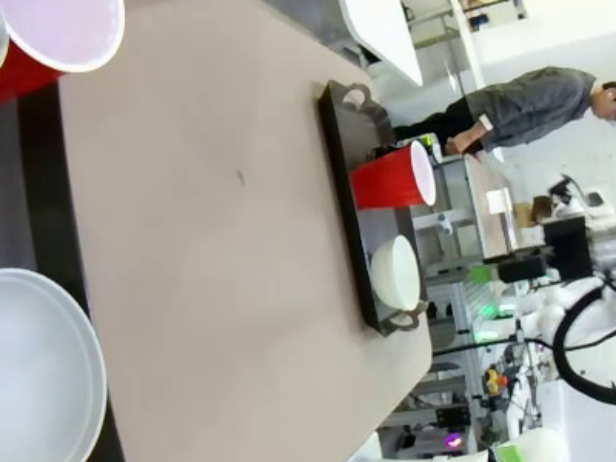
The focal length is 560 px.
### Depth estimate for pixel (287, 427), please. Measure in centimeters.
57.7 centimeters

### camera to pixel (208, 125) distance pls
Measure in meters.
0.567 meters

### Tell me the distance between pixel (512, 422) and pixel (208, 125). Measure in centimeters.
233.2 centimeters

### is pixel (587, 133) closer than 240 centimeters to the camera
No

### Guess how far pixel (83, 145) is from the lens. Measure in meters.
0.402 meters

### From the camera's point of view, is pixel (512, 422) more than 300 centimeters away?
No

